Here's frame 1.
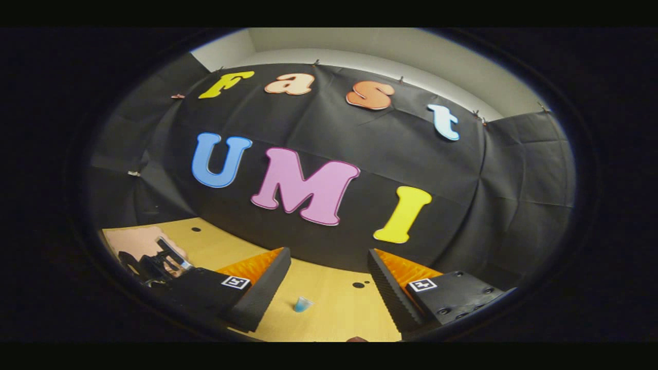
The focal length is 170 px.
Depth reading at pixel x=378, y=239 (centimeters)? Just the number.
67.5
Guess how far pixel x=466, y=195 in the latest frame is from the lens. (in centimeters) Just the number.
60.3
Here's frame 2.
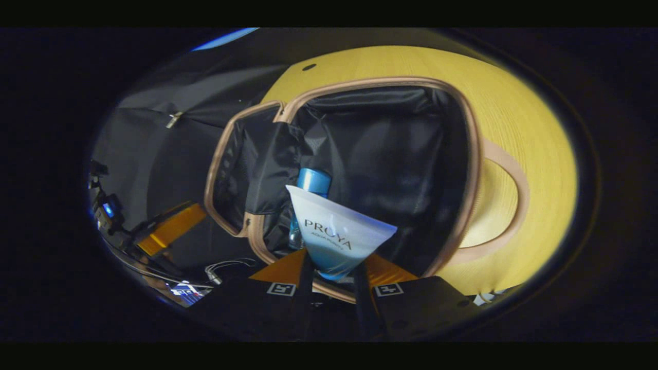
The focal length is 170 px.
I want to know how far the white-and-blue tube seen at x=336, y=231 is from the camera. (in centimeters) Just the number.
8.4
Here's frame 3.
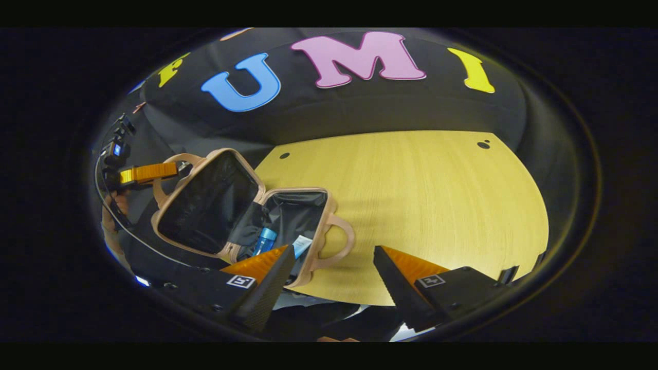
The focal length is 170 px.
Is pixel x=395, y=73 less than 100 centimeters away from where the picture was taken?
yep
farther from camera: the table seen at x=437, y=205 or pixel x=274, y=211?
pixel x=274, y=211
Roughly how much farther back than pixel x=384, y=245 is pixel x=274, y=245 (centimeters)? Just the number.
8.9
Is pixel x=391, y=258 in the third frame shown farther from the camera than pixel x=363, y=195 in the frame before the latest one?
nope
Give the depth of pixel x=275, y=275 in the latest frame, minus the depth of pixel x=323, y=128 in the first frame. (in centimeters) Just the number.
-53.0
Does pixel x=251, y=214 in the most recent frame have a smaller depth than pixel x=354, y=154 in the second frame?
nope
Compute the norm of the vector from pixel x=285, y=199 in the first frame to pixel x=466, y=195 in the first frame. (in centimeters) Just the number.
87.8
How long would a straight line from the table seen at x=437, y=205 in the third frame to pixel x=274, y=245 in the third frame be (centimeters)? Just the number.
42.6
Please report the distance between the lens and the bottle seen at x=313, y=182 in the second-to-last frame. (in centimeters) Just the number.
20.8
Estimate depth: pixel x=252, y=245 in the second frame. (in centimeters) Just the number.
20.4
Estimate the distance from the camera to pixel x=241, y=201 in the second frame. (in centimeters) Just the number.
26.5
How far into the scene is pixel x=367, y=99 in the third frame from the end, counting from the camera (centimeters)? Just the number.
59.3
